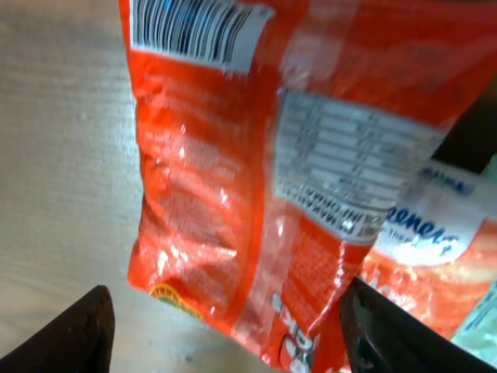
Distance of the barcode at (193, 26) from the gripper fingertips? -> My estimate: 76 millimetres.
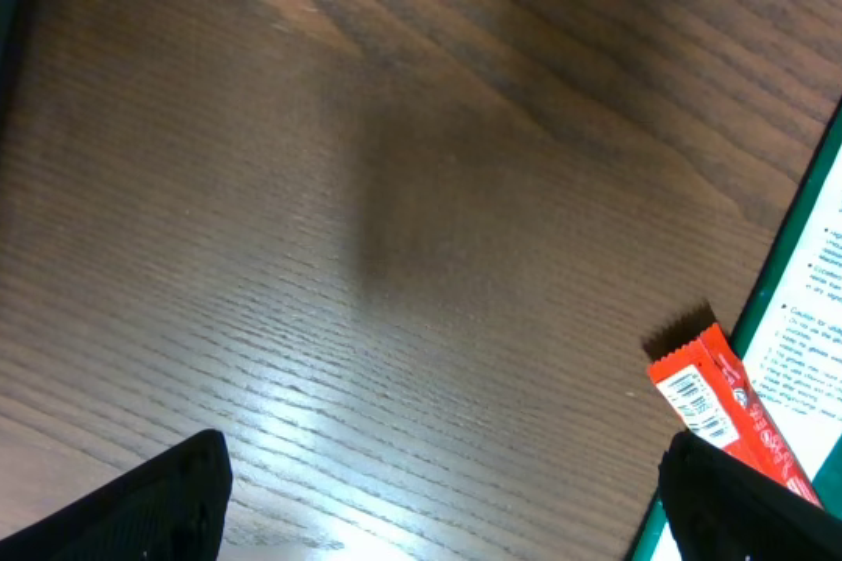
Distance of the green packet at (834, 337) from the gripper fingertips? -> My estimate: 183 millimetres.
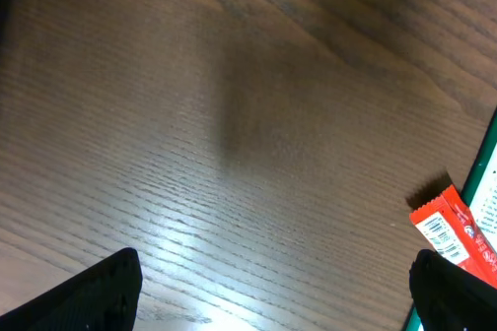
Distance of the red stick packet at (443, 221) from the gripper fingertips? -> My estimate: 138 millimetres.
